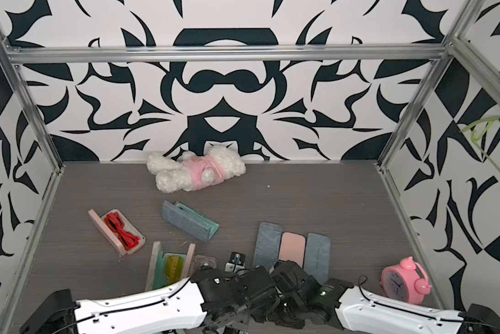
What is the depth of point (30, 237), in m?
1.089
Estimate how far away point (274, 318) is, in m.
0.755
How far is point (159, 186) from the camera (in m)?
1.023
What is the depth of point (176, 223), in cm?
101.2
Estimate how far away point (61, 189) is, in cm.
118.4
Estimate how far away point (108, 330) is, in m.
0.438
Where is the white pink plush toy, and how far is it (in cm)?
(191, 170), 107.9 cm
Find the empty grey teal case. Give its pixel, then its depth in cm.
(182, 216), 99.1 cm
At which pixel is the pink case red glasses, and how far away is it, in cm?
(126, 239), 100.7 cm
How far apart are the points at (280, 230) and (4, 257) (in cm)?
78.1
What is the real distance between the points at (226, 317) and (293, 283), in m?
0.203
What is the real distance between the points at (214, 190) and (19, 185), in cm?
60.4
